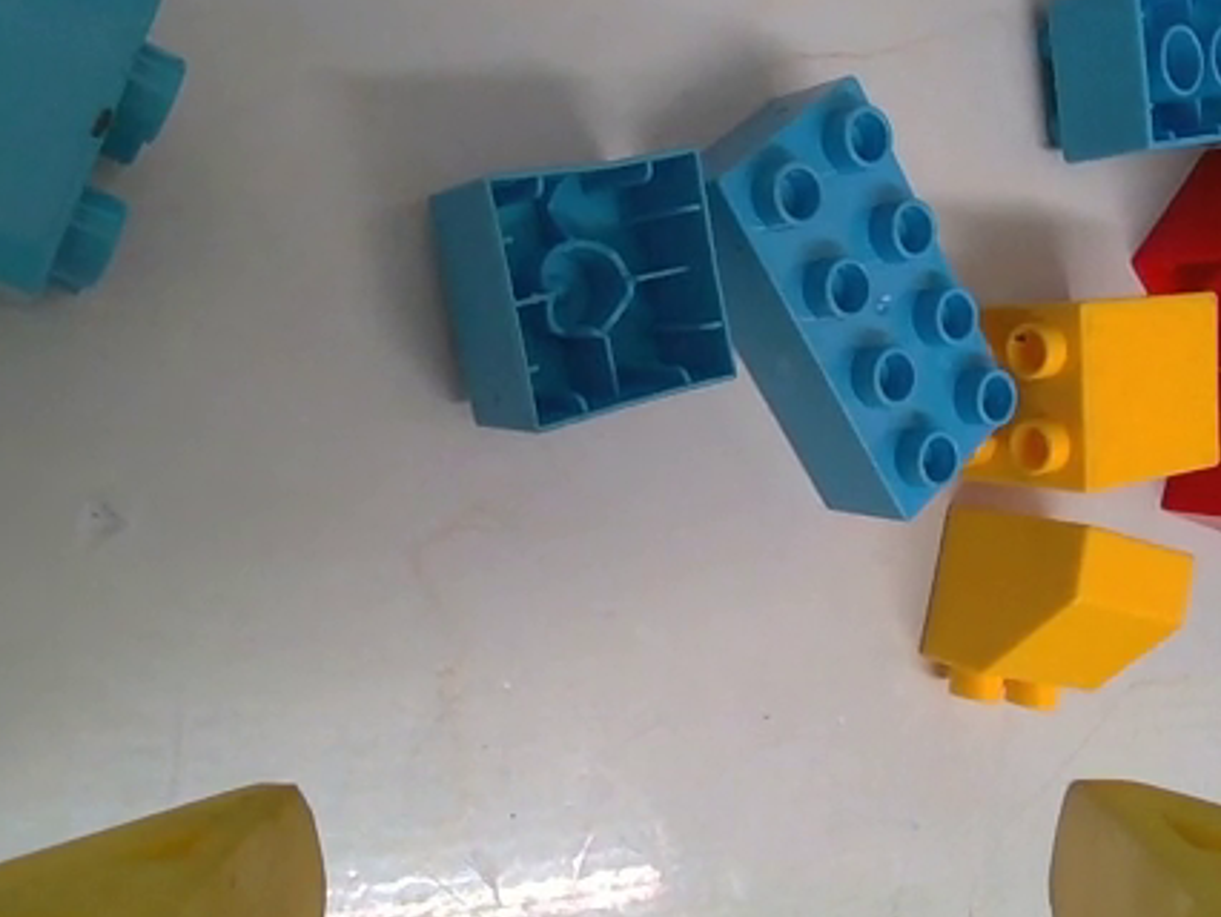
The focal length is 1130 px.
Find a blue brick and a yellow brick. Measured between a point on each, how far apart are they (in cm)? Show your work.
Blue brick: at (1159, 58), depth ≈ 20.5 cm
Yellow brick: at (1113, 373), depth ≈ 18.6 cm
Gap in the image plane ≈ 6.1 cm
Depth gap = 20.5 − 18.6 = 1.9 cm
Distance = √(gap in the image plane² + depth gap²) = √(6.1² + 1.9²) = 6.4 cm
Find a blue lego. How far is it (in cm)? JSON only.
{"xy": [12, 73], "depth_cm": 10.0}
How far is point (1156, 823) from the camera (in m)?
0.080
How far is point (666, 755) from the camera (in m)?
0.179
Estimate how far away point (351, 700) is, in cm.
15.1
